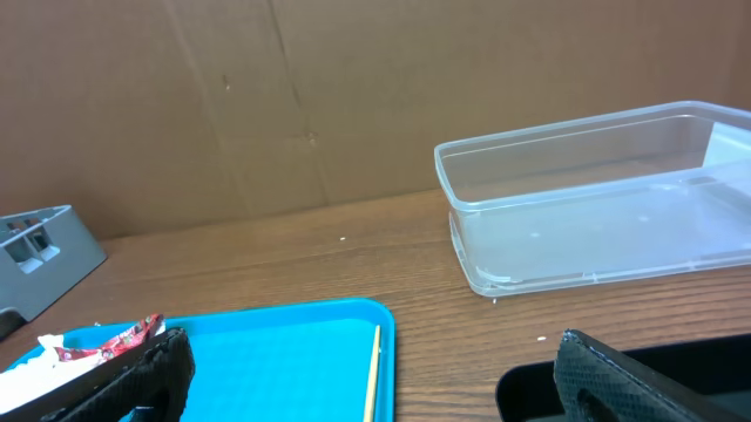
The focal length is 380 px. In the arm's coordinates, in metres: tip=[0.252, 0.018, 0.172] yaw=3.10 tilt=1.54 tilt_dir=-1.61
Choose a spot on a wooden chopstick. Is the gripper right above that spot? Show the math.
Wooden chopstick: at (377, 338)
Going straight down, the gripper lands: below the image
Gap right in the image ~ -0.034 m
Gap up in the image ~ 0.189 m
Image right, in the arm's axes = (cos(yaw), sin(yaw)) = (cos(3.10), sin(3.10)) = (-0.999, 0.042)
Image up, in the arm's axes = (-sin(yaw), cos(yaw)) = (-0.042, -0.999)
Move = gap right * image right + gap up * image up = -0.034 * (-0.999, 0.042) + 0.189 * (-0.042, -0.999) = (0.026, -0.190) m
Target = tip + move = (0.252, 0.018) + (0.026, -0.190) = (0.278, -0.172) m
Length of the move = sqrt(0.026**2 + (-0.190)**2) = 0.192 m
Lined up (within 0.02 m)? 0.192 >= 0.02, so no
